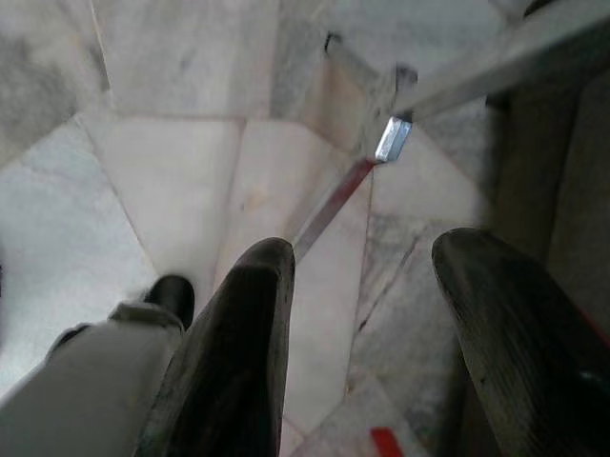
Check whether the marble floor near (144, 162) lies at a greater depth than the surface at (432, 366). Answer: Nope
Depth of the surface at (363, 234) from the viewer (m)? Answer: About 0.678 meters
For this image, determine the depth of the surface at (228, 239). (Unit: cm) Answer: About 62.5 centimeters
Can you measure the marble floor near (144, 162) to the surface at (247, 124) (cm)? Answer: About 16.9 centimeters
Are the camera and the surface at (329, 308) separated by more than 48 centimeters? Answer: Yep
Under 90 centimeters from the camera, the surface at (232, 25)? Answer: Yep
